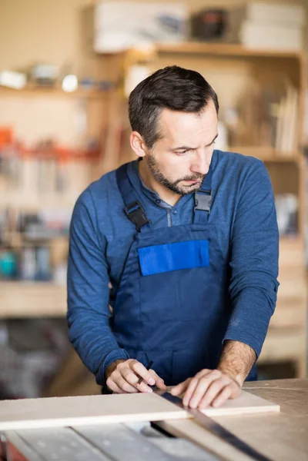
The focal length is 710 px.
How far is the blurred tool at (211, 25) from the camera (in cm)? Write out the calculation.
Edges: (190, 24), (227, 24)
Actual span across the view ≈ 22.9 cm
Apparent span = 227 - 190 = 37 px
Depth = focal length * actual span / apparent span = 710 * 22.9 / 37 = 439.4 cm
